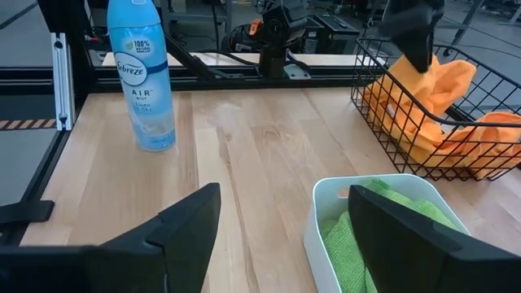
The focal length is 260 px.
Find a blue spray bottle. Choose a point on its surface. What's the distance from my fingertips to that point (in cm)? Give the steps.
Where the fingertips would meet: at (287, 192), depth ≈ 10.9 cm
Blue spray bottle: at (147, 78), depth ≈ 30.9 cm
Forward = object depth − fingertip depth = 30.9 − 10.9 = 20.0 cm
Right of the fingertips ≈ -14.5 cm
Down from the fingertips ≈ -10.0 cm
Straight-line distance = √(forward² + right² + down²) = √(20.0² + (-14.5)² + (-10.0)²) = 26.7 cm
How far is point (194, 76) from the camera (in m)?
0.540
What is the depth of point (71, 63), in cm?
41.7
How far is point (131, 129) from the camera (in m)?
0.417
